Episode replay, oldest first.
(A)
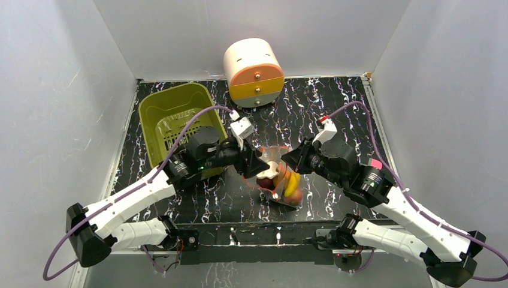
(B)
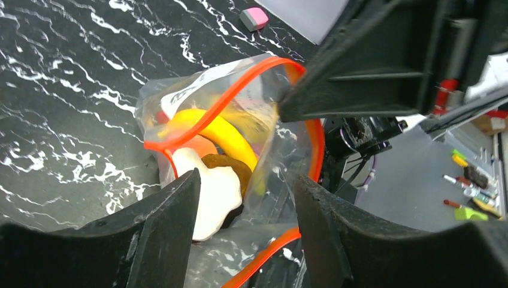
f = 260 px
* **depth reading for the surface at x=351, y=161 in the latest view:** 52.1 cm
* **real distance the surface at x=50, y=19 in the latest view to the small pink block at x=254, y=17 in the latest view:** 35.7 cm
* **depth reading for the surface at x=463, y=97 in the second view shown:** 13.5 cm
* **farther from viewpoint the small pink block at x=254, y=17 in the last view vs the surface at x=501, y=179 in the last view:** the surface at x=501, y=179 in the last view
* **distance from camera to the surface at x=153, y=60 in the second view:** 43.7 cm
